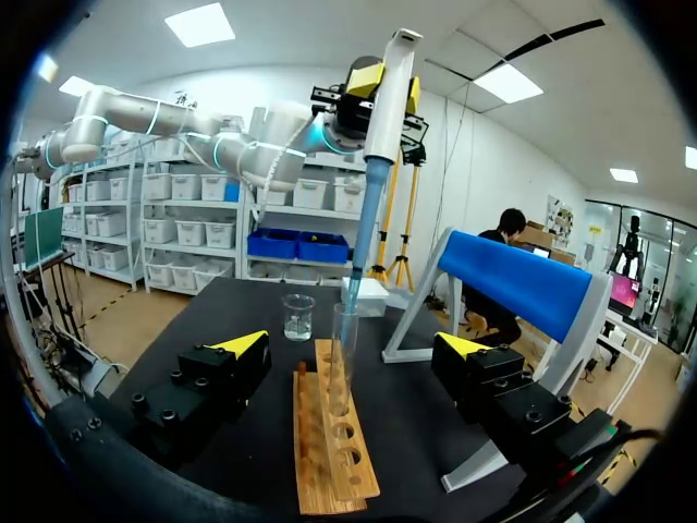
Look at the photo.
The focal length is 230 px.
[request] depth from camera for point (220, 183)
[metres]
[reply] Roughly 1.690 metres from the viewpoint.
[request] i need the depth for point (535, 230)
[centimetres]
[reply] Somewhere near 254.3 centimetres.
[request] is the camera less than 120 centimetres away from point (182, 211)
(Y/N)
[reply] N
